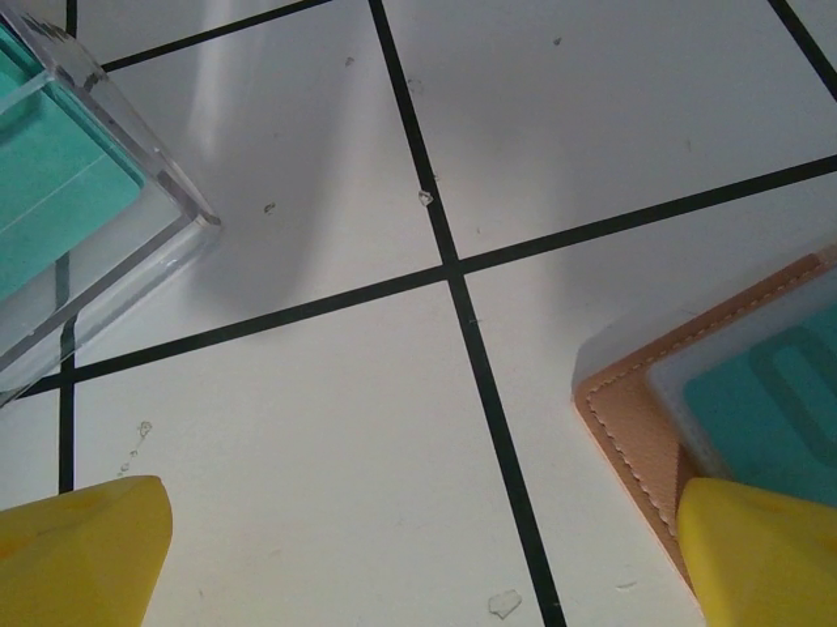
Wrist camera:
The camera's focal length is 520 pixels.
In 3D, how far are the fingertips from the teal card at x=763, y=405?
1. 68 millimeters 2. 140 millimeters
1
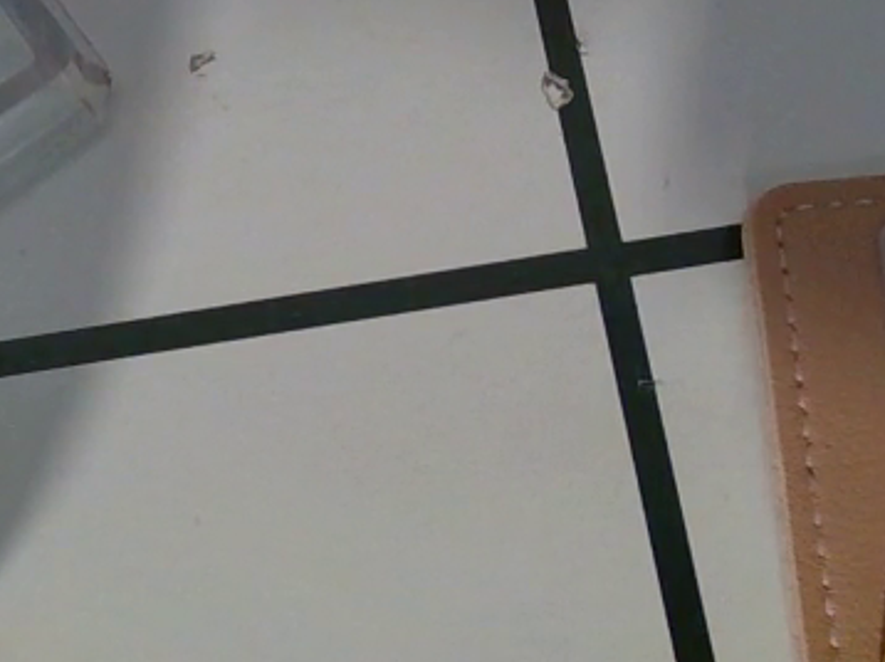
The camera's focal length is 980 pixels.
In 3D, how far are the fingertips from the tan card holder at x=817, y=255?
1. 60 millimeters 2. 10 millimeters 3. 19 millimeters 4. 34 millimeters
1
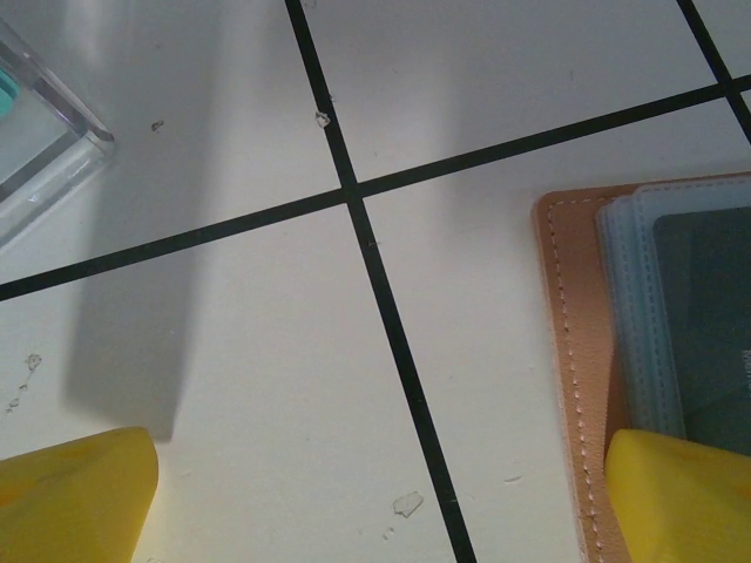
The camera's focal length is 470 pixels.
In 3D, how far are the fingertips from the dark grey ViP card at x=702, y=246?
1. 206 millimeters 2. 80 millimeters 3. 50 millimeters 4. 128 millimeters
2
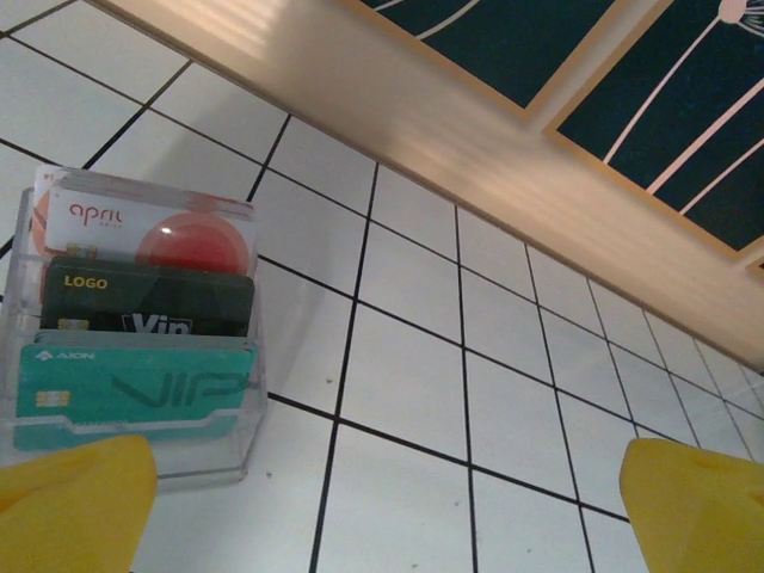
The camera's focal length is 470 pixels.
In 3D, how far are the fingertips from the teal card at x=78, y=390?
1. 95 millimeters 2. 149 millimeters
2
